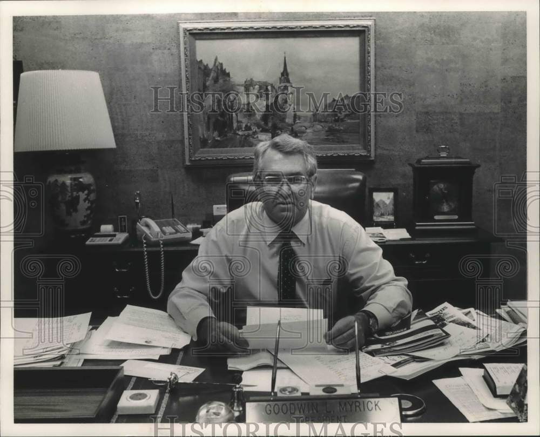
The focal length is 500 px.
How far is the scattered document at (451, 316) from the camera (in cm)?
152.5
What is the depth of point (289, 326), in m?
1.27
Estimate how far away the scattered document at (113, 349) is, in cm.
138.4
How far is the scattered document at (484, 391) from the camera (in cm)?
115.3
